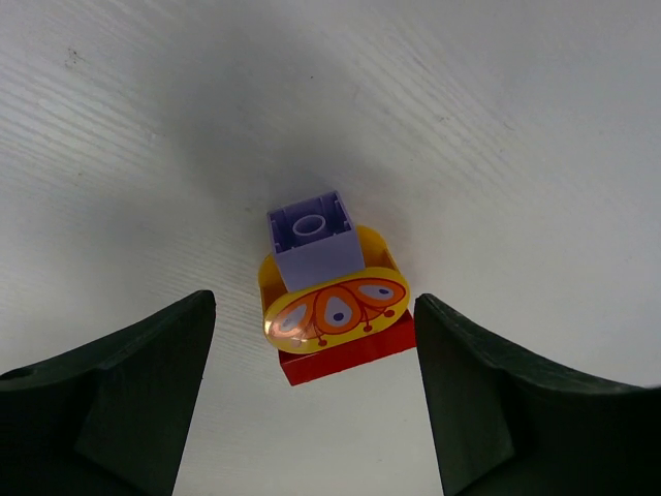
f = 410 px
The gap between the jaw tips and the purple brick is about 0.02 m.
